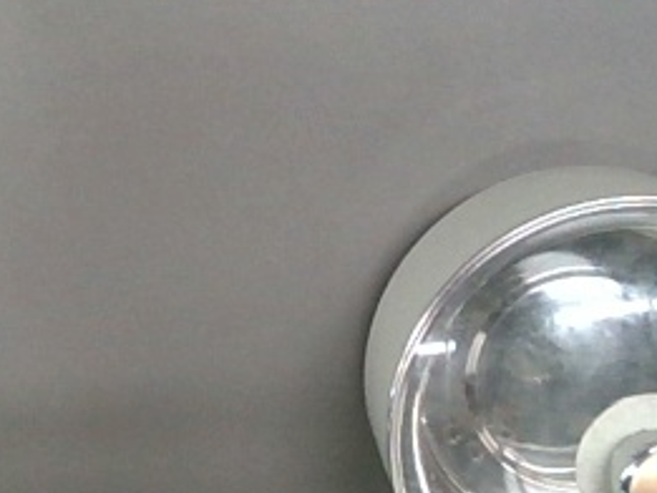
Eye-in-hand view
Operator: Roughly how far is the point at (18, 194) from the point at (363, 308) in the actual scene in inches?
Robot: 9.1 in
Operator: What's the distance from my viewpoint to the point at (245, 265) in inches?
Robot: 24.3 in
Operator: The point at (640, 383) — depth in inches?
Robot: 23.5 in
